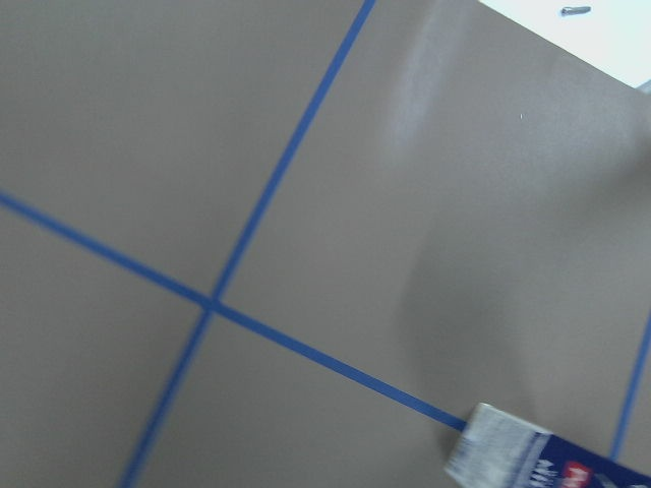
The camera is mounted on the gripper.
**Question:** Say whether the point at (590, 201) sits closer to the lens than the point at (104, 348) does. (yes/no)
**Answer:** no

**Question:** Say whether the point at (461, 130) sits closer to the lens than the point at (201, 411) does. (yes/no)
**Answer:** no

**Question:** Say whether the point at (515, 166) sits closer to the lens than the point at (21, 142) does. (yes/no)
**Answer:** no

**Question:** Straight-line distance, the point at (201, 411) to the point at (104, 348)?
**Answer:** about 9.7 centimetres

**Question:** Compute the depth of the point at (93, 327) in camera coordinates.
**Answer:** about 39.3 centimetres

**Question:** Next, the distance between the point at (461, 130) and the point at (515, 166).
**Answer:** about 6.5 centimetres

